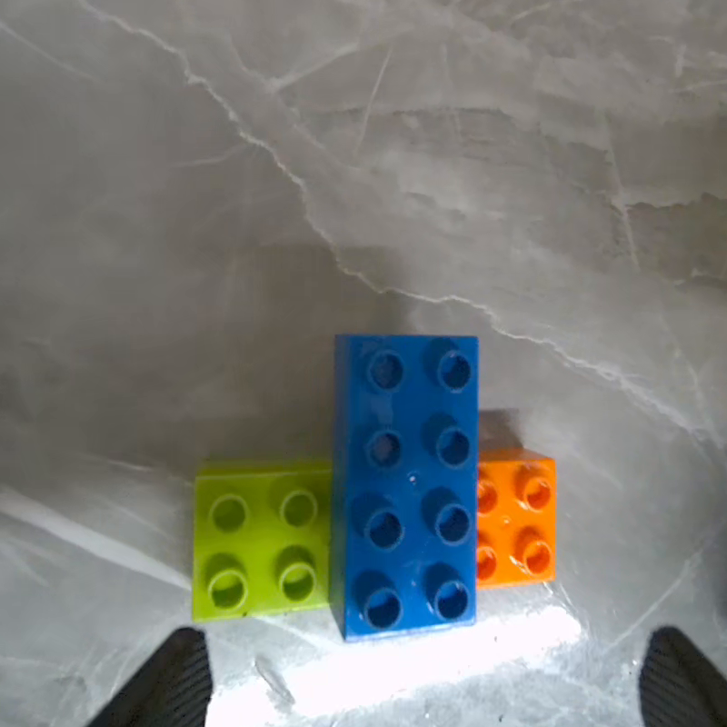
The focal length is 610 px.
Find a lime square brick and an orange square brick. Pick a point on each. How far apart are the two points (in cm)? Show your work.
Lime square brick: pixel (262, 539), depth ≈ 14.7 cm
Orange square brick: pixel (513, 520), depth ≈ 16.8 cm
Offset across the image ≈ 6.4 cm
Depth offset = 16.8 − 14.7 = 2.1 cm
Distance = √(offset across the image² + depth offset²) = √(6.4² + 2.1²) = 6.7 cm
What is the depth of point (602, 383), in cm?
20.0
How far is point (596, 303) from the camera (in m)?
0.20
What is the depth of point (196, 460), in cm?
16.1
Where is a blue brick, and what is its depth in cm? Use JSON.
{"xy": [406, 487], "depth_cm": 13.9}
